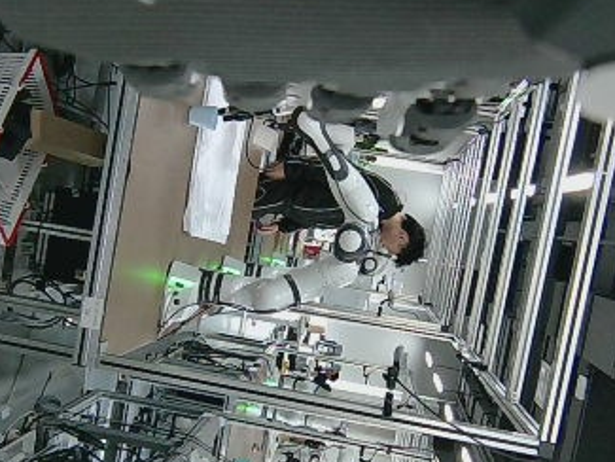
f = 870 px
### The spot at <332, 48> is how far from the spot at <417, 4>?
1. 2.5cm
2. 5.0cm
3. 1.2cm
3. 1.2cm

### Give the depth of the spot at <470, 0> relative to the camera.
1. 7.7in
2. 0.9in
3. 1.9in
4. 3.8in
4. 3.8in

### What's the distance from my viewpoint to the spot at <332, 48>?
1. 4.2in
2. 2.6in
1. 4.2in

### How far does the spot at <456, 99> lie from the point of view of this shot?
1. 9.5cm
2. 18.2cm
2. 18.2cm

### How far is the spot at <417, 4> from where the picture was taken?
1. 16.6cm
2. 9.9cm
2. 9.9cm

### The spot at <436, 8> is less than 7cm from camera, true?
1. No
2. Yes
1. No

